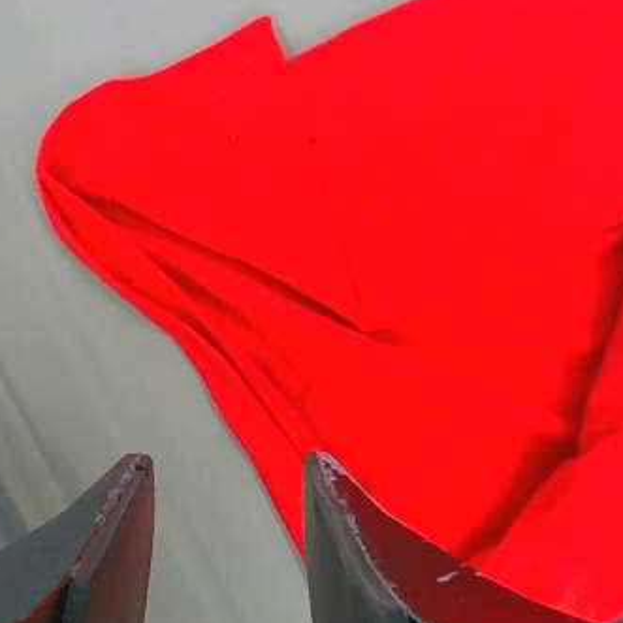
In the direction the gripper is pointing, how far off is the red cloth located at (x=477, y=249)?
0.139 metres
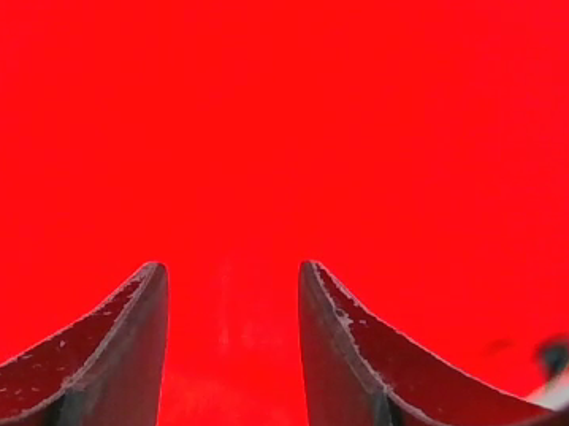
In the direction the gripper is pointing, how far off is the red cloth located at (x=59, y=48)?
0.099 metres
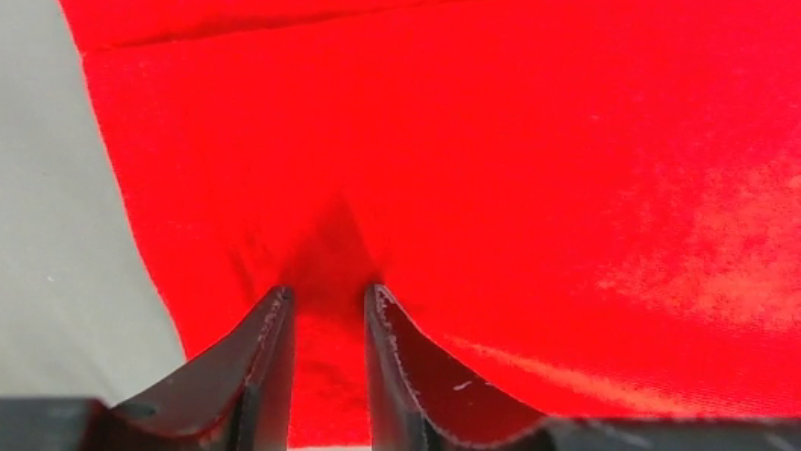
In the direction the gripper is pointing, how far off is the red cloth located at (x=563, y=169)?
0.006 metres
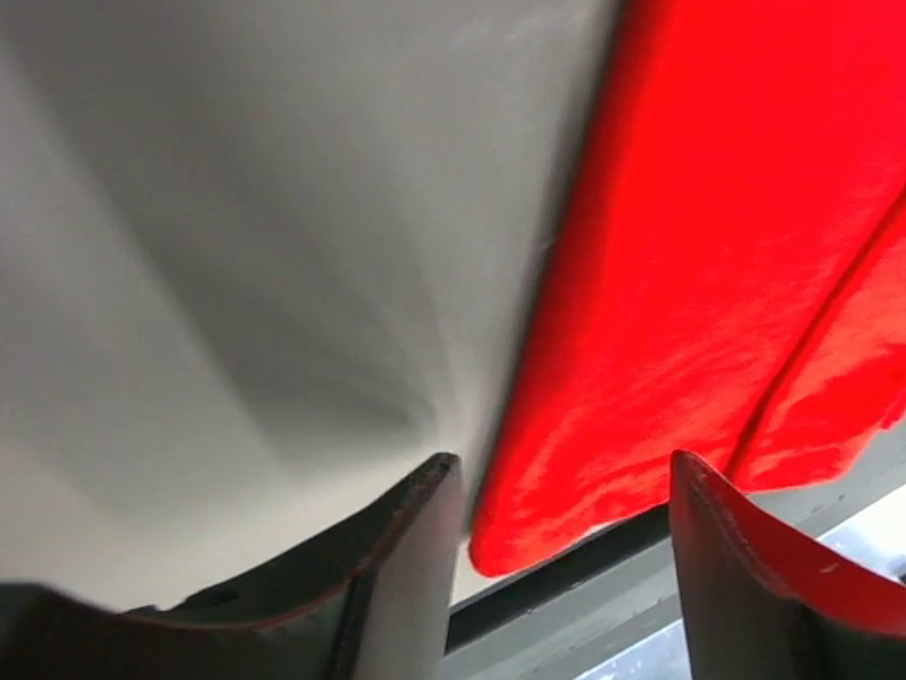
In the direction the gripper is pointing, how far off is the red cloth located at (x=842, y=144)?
0.051 metres
